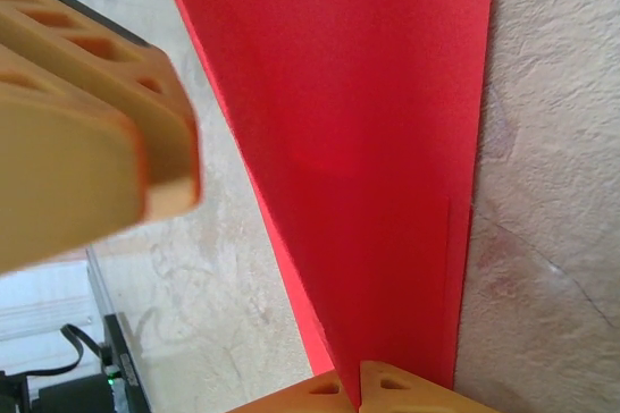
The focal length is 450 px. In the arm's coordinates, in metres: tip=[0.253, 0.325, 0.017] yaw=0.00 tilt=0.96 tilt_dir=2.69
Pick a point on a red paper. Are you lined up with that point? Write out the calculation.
Red paper: pixel (343, 58)
Where the gripper would land if lowered straight down: (389, 375)
Gap right in the picture: about 0.000 m
Gap up in the picture: about 0.066 m
Picture right, in the arm's axes = (cos(yaw), sin(yaw)) = (cos(0.00), sin(0.00)) = (1.000, 0.000)
Picture up, in the arm's axes = (-sin(yaw), cos(yaw)) = (0.000, 1.000)
Move = gap right * picture right + gap up * picture up = 0.000 * (1.000, 0.000) + 0.066 * (0.000, 1.000) = (0.000, 0.066) m
Goal = tip + move = (0.253, 0.325) + (0.000, 0.066) = (0.253, 0.391) m
Length of the move = sqrt(0.000^2 + 0.066^2) = 0.066 m
Lined up (within 0.02 m)? 0.066 >= 0.02, so no
